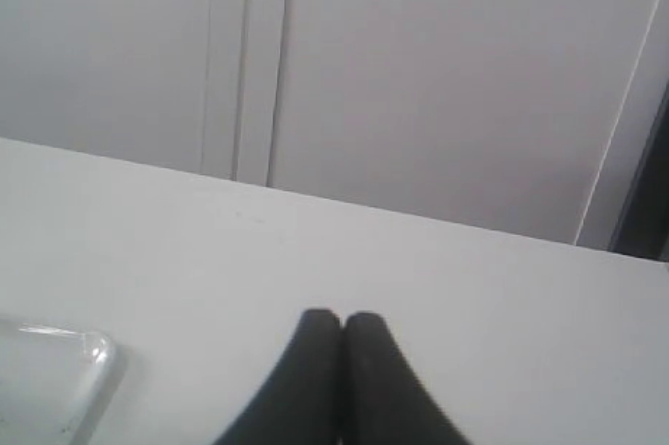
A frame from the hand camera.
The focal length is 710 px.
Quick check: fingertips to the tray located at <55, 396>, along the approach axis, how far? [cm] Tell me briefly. About 30.8 cm.
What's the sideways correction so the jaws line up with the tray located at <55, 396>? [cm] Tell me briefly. Probably 19.1 cm left.
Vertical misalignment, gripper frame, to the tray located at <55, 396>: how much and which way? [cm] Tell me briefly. 24.2 cm down.
